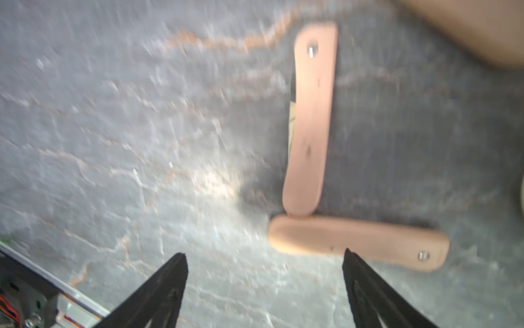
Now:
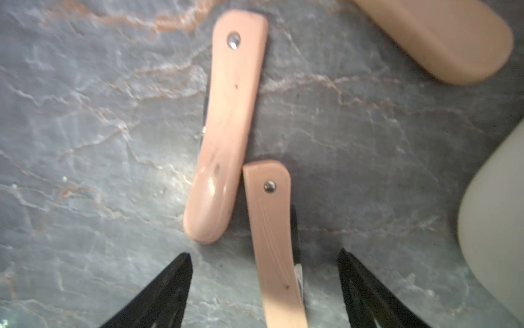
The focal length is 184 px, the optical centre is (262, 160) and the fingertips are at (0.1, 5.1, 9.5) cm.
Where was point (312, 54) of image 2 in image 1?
[372, 54]
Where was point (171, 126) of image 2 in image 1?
[254, 121]
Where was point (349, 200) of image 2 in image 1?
[407, 176]
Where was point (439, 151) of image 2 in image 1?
[498, 129]
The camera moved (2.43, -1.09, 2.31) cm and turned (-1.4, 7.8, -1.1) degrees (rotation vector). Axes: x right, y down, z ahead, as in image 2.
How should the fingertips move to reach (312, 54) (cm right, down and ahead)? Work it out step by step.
In image 1: (372, 54)
Lens distortion: small
With the camera's turn undone = (372, 54) rotated by (1.4, -7.8, 1.1) degrees = (343, 57)
Disparity in x = 343 - 312 = 31 px
Pixels from centre = 343 - 262 = 81 px
Depth = (focal length × move right - pixels from centre × move ahead) / disparity = (184 × 2.43 - 81 × 2.31) / 31 = (447.12 - 187.11) / 31 = 260.01 / 31 = 8.4 cm
Right of the camera ≈ 2.3 cm
Down from the camera ≈ -4.5 cm
From the fingertips = (right, down, depth) - fingertips = (2.3, -4.5, 8.4) - (0.1, 5.1, 9.5) = (2.2, -9.6, -1.1) cm
Between the fingers? no
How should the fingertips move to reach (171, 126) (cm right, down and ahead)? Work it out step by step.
In image 1: (254, 121)
Lens distortion: small
With the camera's turn undone = (254, 121) rotated by (1.4, -7.8, 1.1) degrees = (229, 115)
Disparity in x = 229 - 171 = 58 px
Pixels from centre = 229 - 262 = -33 px
Depth = (focal length × move right - pixels from centre × move ahead) / disparity = (184 × 2.43 - (-33) × 2.31) / 58 = (447.12 - (-76.23)) / 58 = 523.35 / 58 = 9.0 cm
Right of the camera ≈ -4.5 cm
Down from the camera ≈ -1.5 cm
From the fingertips = (right, down, depth) - fingertips = (-4.5, -1.5, 9.0) - (0.1, 5.1, 9.5) = (-4.6, -6.6, -0.5) cm
Between the fingers? no
